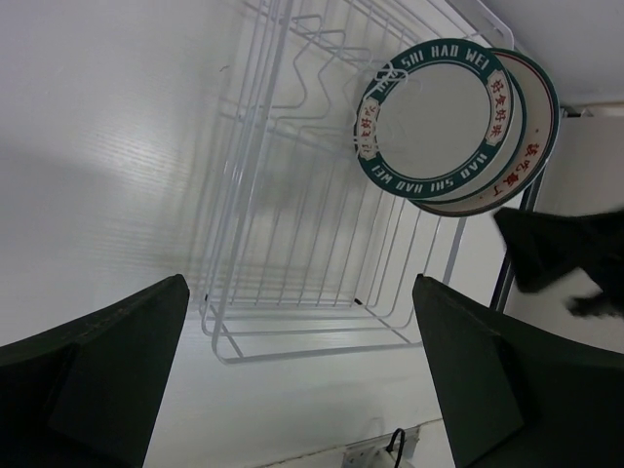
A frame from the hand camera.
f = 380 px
From the wrist camera, does the thin-rimmed plate located at (432, 126) show up left or right of the gripper?
A: left
B: right

B

